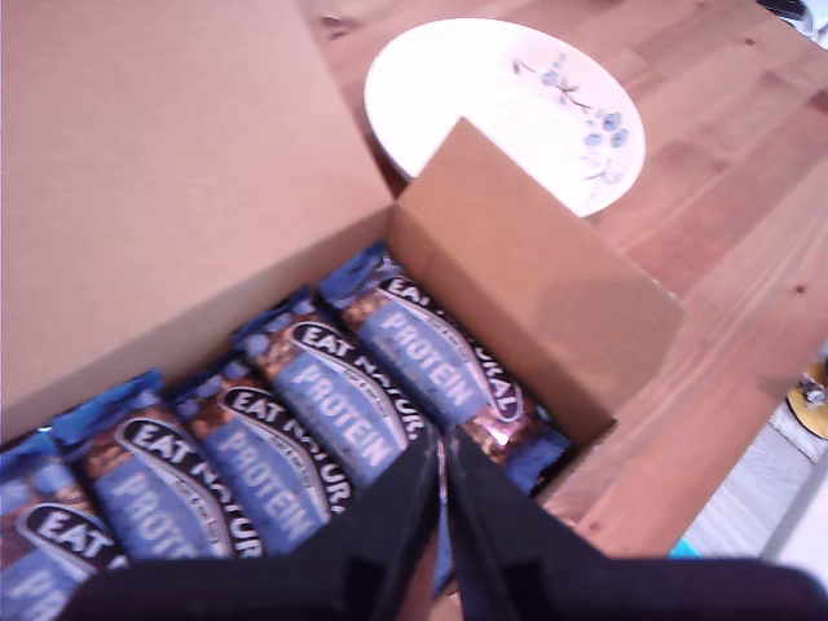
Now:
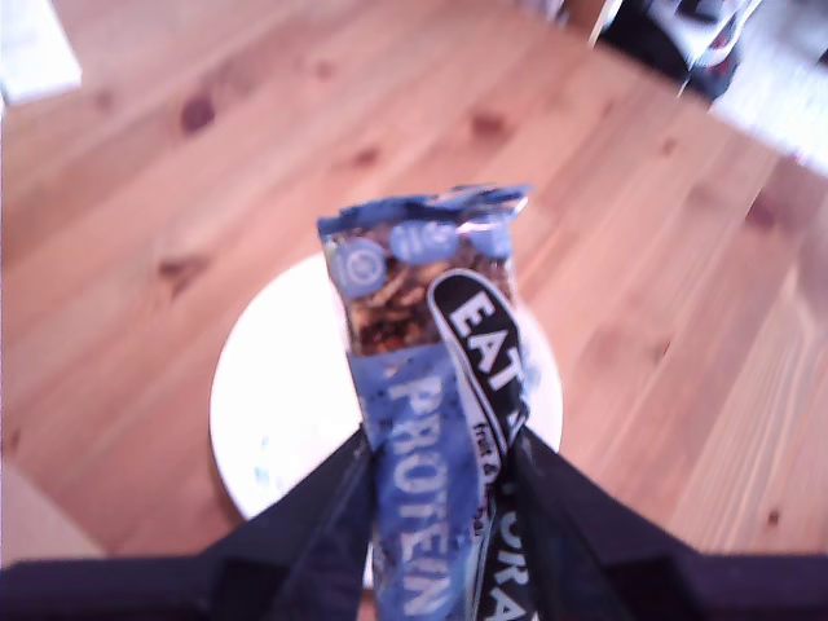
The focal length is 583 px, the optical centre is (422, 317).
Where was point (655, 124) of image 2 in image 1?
[740, 24]
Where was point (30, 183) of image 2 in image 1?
out of view
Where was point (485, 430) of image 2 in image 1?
moved
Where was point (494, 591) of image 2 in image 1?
moved
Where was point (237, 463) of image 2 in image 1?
[383, 129]
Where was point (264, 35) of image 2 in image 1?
out of view
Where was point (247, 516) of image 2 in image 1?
[390, 154]
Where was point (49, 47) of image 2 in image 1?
out of view
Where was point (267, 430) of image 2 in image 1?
[401, 129]
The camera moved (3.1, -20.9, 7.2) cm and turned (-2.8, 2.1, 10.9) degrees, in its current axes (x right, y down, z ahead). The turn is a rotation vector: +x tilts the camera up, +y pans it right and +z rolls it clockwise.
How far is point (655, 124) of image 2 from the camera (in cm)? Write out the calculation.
In image 1: (740, 24)
Lens distortion: small
Without the rotation = (740, 24) rotated by (2.8, -2.1, -10.9) degrees = (658, -61)
Shift in y = -61 − 124 = -185 px
Pixels from centre = -61 − 317 = -378 px
Depth = (focal length × move down − pixels from centre × move ahead) ÷ shift = (583 × (-20.9) − (-378) × 7.2) ÷ (-185) = (-12184.7 − (-2721.6)) ÷ (-185) = -9463.1 ÷ (-185) = 51.2 cm
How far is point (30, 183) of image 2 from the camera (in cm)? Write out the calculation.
In image 1: out of view, so can't triangulate
Estimated depth ≈ 41.5 cm
